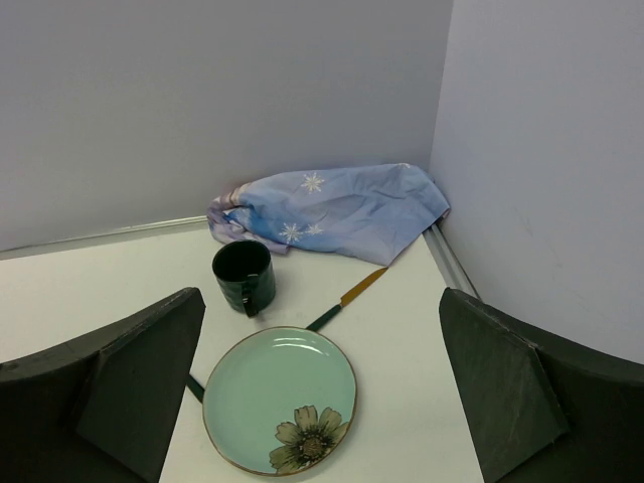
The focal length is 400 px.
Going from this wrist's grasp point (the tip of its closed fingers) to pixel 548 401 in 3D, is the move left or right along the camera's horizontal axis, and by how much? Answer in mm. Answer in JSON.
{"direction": "right", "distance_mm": 44}

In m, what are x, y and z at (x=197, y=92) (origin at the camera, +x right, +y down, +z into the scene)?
(-0.190, -0.233, 0.622)

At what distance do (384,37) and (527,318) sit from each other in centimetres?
46.0

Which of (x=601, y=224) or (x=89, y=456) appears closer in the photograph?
(x=89, y=456)

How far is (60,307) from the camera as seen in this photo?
65.9 cm

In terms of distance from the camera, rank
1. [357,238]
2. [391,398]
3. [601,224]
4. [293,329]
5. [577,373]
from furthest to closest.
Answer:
[357,238] → [293,329] → [391,398] → [601,224] → [577,373]

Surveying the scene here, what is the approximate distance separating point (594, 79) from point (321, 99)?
15.78 inches

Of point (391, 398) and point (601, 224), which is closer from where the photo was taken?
point (601, 224)

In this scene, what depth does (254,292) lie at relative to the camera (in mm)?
587

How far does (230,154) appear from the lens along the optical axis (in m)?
0.713

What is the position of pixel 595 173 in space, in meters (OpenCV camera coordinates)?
(0.266, -0.064, 0.377)

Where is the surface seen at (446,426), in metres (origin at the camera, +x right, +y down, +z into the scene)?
(0.159, 0.231, 0.488)

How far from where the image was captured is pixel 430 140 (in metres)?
0.754

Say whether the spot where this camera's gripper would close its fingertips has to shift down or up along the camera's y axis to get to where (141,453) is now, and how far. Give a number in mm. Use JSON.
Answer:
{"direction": "down", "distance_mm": 34}

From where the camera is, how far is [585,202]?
0.396m

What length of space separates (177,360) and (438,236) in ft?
2.177

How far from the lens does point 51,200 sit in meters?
0.724

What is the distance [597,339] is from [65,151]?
79.9 cm

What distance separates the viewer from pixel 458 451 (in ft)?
1.533

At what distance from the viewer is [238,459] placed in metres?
0.472

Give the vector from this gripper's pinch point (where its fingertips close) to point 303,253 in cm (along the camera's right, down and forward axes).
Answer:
(-2.7, 0.3, 56.6)

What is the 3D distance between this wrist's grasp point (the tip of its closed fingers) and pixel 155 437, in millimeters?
69

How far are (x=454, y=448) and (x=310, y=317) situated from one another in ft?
0.860

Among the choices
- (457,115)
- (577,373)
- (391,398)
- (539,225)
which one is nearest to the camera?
(577,373)

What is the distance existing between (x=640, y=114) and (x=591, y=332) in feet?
0.741

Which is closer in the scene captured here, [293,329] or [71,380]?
[71,380]

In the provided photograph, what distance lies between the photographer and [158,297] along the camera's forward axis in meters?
0.662
